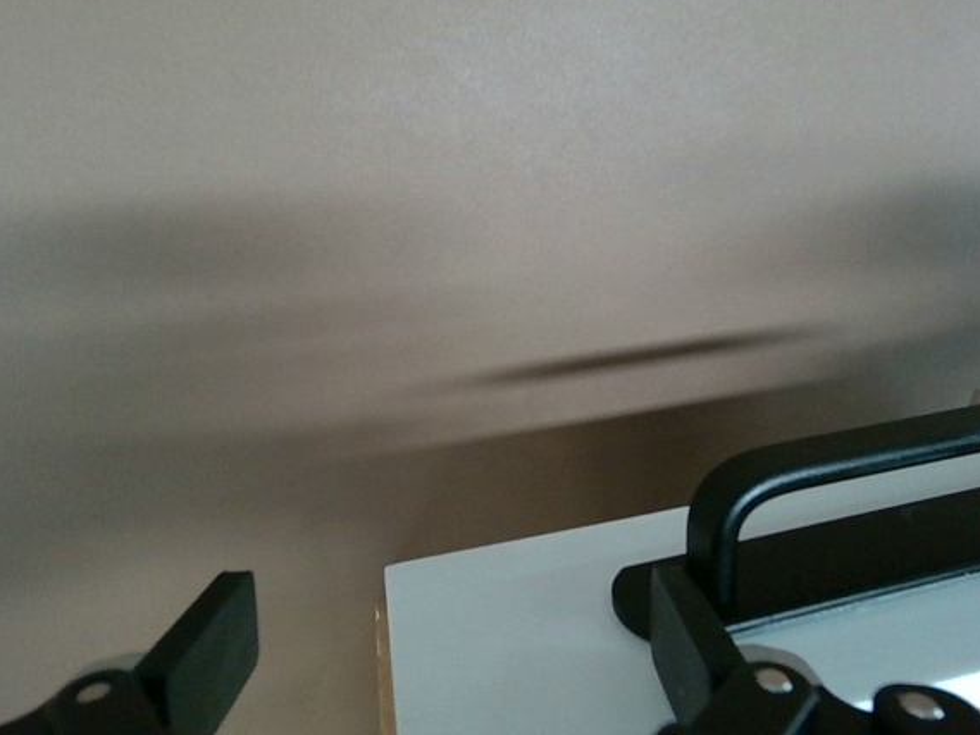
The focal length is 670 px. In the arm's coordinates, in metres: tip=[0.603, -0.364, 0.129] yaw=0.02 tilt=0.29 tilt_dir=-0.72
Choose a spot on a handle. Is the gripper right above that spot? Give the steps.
Handle: at (746, 481)
Going straight down, the gripper lands at: (406, 389)
Offset right in the picture ~ 0.069 m
Offset up in the picture ~ 0.024 m (measured parallel to the ground, though from here the point appears below the landing spot)
Picture right, in the arm's axes = (cos(yaw), sin(yaw)) = (cos(0.02), sin(0.02)) = (1.000, 0.020)
Picture up, in the arm's axes = (-sin(yaw), cos(yaw)) = (-0.020, 1.000)
Move = offset right * picture right + offset up * picture up = 0.069 * (1.000, 0.020) + 0.024 * (-0.020, 1.000) = (0.069, 0.025) m
New position = tip + move = (0.603, -0.364) + (0.069, 0.025) = (0.672, -0.339) m
Length of the move = sqrt(0.069**2 + 0.025**2) = 0.073 m
Lined up (within 0.02 m)? 0.073 >= 0.02, so no
